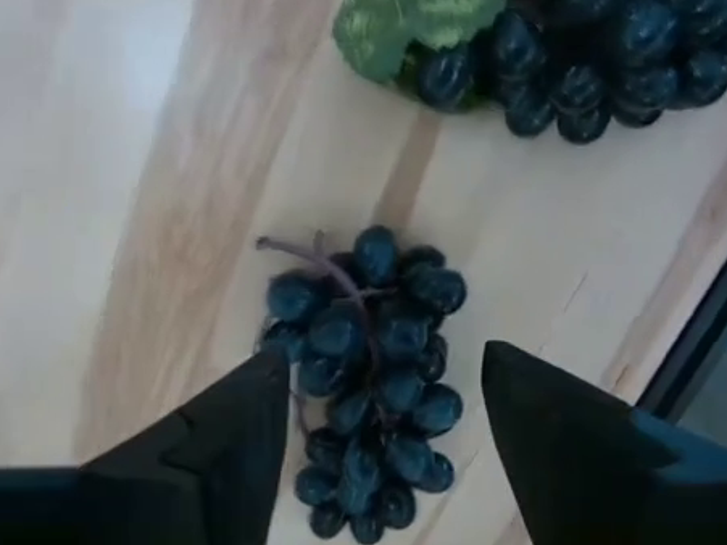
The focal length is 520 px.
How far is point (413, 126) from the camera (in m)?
0.200
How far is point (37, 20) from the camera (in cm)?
19.0
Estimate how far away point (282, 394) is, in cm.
9.4
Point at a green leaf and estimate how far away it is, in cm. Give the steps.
Location: (394, 13)
Opposite edges: (334, 31), (476, 31)
Span in the image = 476 - 334 = 142 px
True span ≈ 4.2 cm
Distance = focal length * true span / span in the image = 520 * 4.2 / 142 = 15.4 cm
